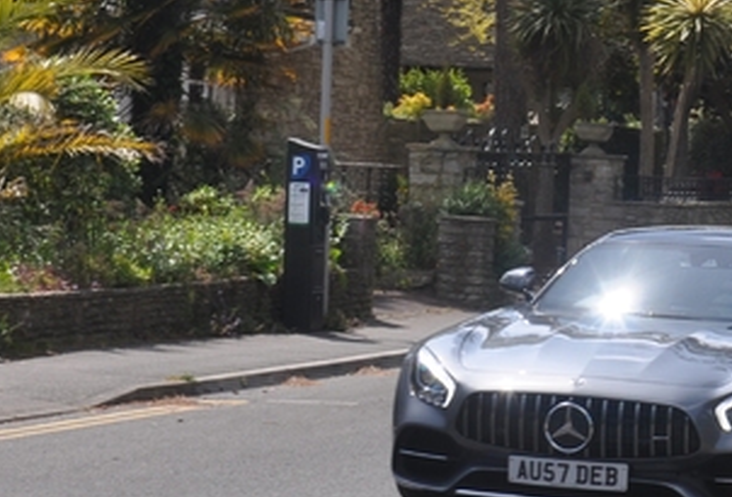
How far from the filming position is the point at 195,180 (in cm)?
2533

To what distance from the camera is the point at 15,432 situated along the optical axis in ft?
45.0

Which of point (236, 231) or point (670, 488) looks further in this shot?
point (236, 231)

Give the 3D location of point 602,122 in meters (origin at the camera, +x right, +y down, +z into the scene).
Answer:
(4.59, -2.45, 41.82)

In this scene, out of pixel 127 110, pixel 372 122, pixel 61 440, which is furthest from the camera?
pixel 372 122

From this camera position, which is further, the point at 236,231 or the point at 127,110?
the point at 127,110

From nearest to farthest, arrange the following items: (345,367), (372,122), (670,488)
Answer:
1. (670,488)
2. (345,367)
3. (372,122)

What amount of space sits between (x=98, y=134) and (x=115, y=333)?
7.30ft

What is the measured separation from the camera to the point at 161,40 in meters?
24.0

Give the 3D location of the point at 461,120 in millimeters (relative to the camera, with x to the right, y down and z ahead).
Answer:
(1685, -2261, 38012)

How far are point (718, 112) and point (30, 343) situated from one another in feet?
85.6

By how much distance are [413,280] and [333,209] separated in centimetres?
301

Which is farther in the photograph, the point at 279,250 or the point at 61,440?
the point at 279,250

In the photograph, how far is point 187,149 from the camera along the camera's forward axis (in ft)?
83.3

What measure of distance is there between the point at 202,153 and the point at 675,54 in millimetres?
9289

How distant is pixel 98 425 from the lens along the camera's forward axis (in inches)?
563

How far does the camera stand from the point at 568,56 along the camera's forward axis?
31.5m

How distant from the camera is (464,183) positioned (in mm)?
28232

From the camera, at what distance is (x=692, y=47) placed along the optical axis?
3153cm

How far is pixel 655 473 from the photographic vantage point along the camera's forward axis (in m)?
9.52

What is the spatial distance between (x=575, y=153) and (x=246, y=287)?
1119cm

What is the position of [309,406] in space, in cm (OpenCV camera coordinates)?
(-42, 115, 1589)

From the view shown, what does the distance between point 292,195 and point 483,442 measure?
1130 cm
